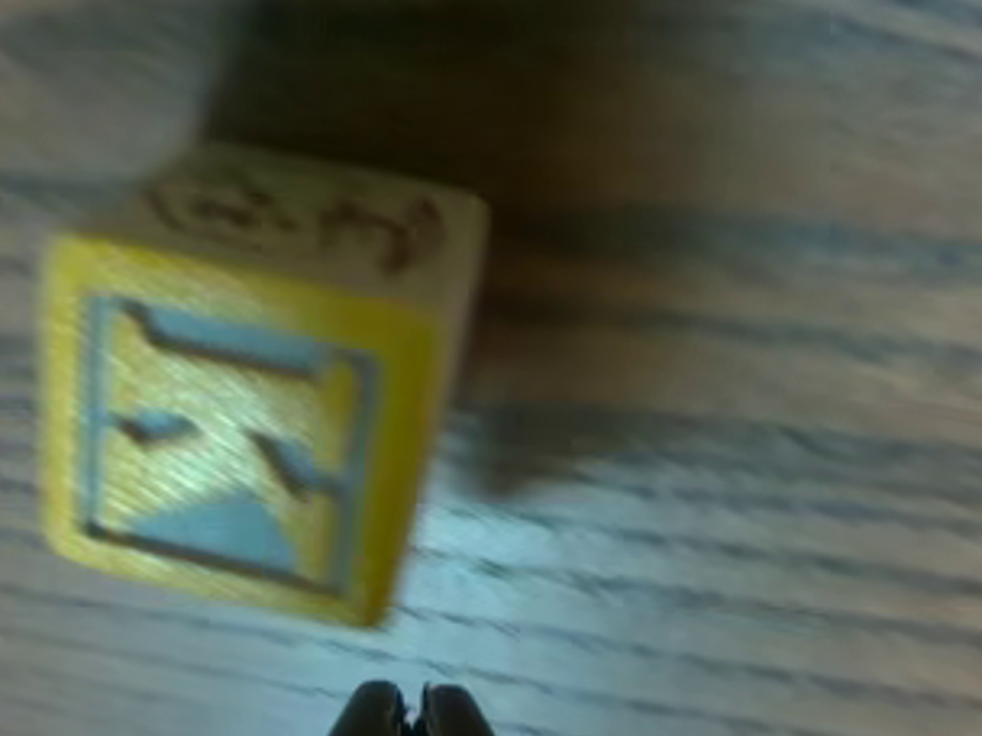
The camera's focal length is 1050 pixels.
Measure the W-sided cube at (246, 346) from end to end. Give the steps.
Actual size ≈ 4.0 cm
Edge pixels: (197, 589), (285, 159)
Size in pixels = sqrt((285 - 197)^2 + (589 - 159)^2) = 439 px
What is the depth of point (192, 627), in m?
0.130
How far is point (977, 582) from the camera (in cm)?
10.8
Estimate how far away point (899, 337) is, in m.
0.099
